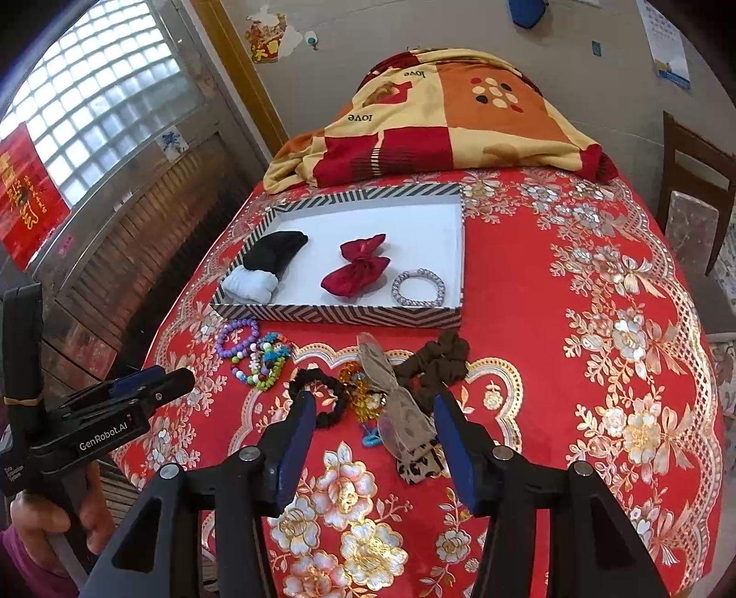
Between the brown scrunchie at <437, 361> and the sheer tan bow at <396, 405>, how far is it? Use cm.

5.2 cm.

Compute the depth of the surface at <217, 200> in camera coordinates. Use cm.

64.9 cm.

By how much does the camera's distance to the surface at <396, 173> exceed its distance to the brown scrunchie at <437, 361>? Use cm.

22.7 cm.

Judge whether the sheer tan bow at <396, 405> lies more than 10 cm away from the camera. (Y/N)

Y.

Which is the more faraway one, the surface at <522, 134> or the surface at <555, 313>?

The surface at <522, 134>.

